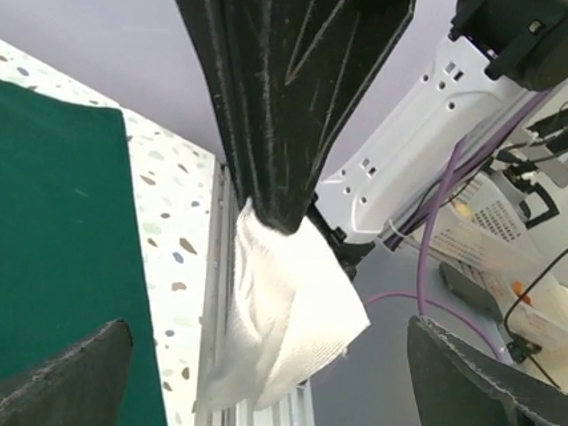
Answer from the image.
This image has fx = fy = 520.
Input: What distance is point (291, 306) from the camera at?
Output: 134 mm
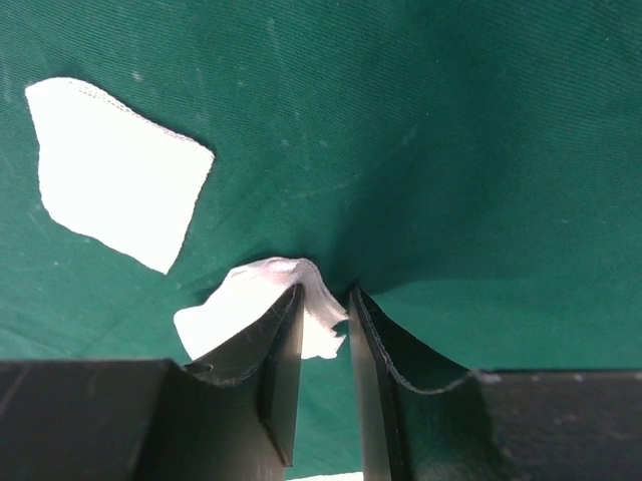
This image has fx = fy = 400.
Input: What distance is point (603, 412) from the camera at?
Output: 31 mm
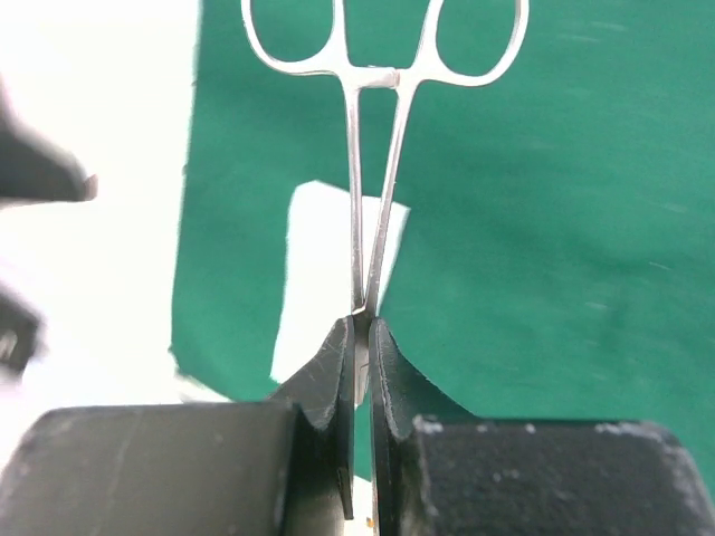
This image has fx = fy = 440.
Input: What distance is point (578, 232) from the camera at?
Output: 201 mm
